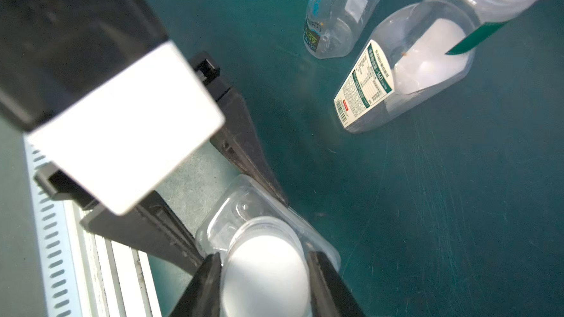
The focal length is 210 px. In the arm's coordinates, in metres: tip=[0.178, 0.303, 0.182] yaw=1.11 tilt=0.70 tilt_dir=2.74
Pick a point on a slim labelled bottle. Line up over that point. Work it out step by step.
Slim labelled bottle: pixel (418, 54)
Spot straight below the gripper: (259, 267)
Offset right in the image ≈ 0.104 m
Offset up in the image ≈ 0.116 m
Image right, in the arm's axes = (cos(yaw), sin(yaw)) = (cos(1.11), sin(1.11)) = (0.445, 0.896)
Image up, in the arm's axes = (-sin(yaw), cos(yaw)) = (-0.896, 0.445)
Move = offset right × image right + offset up × image up = 0.104 × (0.445, 0.896) + 0.116 × (-0.896, 0.445) = (-0.058, 0.145) m
Target = tip + move = (0.178, 0.303) + (-0.058, 0.145) = (0.120, 0.448) m
Distance to move = √((-0.058)² + 0.145²) = 0.156 m
Lined up before moving (within 0.02 m)? 0.156 ≥ 0.02, so no
